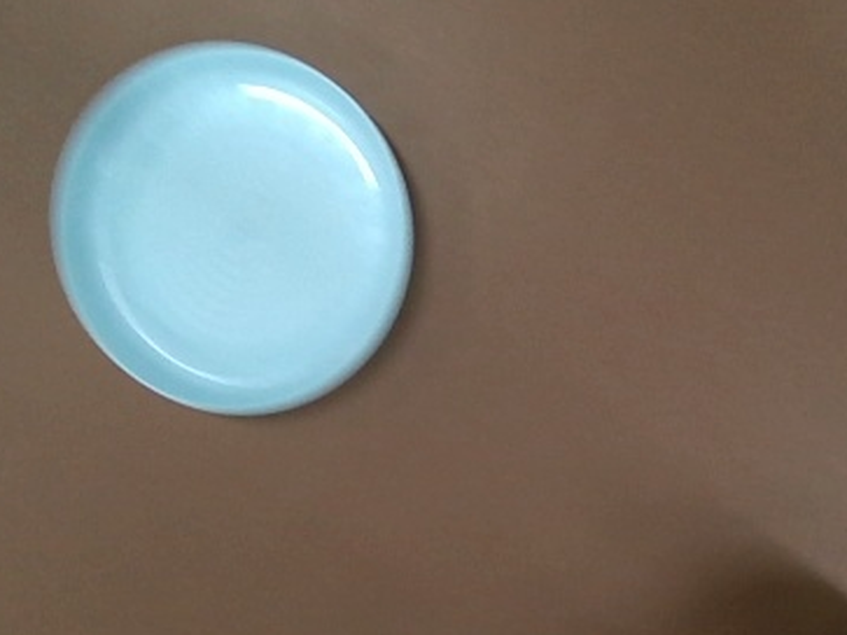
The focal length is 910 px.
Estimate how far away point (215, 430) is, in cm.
49.7
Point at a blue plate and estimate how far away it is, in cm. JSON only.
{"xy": [234, 222], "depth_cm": 47.4}
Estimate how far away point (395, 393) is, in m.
0.489
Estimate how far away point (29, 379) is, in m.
0.497
